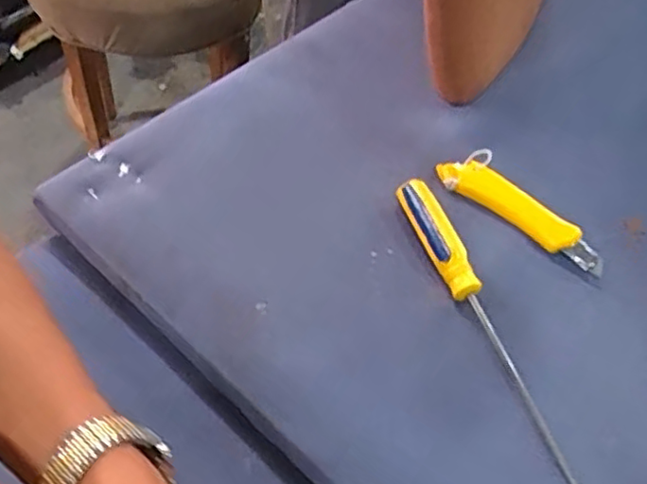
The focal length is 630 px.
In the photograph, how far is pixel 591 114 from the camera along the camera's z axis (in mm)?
701

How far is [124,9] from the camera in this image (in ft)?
3.544

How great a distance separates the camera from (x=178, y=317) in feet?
1.643

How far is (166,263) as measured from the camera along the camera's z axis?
0.527 meters

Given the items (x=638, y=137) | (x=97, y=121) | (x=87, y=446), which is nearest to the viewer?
(x=87, y=446)

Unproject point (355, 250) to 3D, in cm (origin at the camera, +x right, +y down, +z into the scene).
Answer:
(2.7, 0.8, 55.2)

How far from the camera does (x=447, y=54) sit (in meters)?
0.628

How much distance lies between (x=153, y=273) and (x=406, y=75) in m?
0.337

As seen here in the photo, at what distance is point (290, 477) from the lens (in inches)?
18.32

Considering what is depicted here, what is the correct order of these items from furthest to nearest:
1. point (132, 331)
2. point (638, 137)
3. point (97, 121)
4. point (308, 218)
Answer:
point (97, 121)
point (638, 137)
point (308, 218)
point (132, 331)

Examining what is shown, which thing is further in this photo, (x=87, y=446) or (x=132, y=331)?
(x=132, y=331)

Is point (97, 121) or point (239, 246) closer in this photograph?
point (239, 246)

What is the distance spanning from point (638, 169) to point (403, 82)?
24.9cm

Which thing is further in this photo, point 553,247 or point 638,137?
point 638,137

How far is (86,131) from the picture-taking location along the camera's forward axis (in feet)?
4.395

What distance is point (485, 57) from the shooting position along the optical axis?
0.666m

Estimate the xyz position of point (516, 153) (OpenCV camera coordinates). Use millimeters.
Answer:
(190, -87, 637)

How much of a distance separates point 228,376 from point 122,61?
1.503 m

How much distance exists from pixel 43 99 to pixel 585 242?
1.587 m

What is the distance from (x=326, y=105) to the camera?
656mm

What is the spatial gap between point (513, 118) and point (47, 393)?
54.4cm

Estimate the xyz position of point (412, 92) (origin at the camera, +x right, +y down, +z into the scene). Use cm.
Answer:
(9.2, -15.4, 66.3)

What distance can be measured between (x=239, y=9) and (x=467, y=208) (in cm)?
67.1
